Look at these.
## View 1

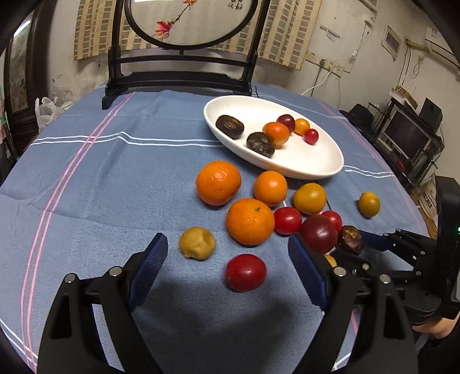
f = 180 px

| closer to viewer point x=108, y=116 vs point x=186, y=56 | point x=108, y=116 |
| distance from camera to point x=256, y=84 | 57 cm |
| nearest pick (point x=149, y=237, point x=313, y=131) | point x=149, y=237 |
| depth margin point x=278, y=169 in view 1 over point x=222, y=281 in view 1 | 7 cm |
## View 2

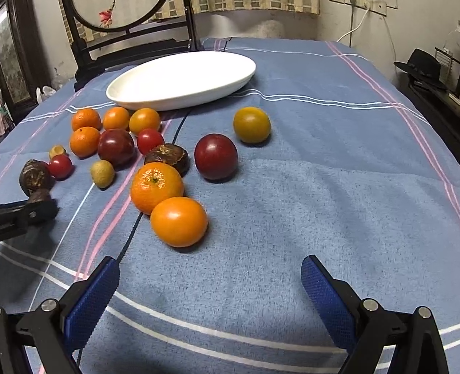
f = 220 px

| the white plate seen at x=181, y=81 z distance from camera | 37 cm |
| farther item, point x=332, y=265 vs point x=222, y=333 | point x=332, y=265 |
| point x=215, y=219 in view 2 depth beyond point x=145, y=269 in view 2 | 3 cm |
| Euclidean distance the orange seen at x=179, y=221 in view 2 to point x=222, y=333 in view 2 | 8 cm |
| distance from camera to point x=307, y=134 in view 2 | 24 cm |
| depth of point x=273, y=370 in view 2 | 9 cm |
